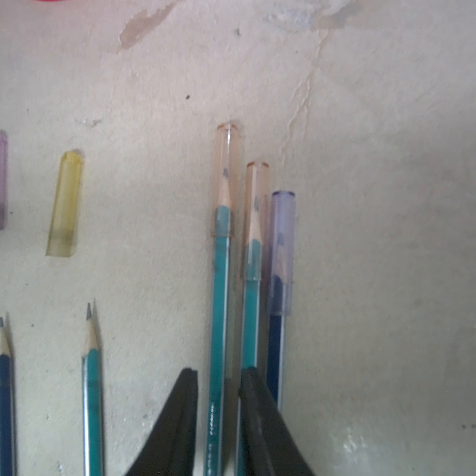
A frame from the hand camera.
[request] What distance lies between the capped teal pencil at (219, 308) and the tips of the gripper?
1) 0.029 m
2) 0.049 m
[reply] 1)
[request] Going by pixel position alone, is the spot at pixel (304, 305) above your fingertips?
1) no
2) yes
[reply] 2)
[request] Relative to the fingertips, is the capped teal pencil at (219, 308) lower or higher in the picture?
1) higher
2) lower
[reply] 1)
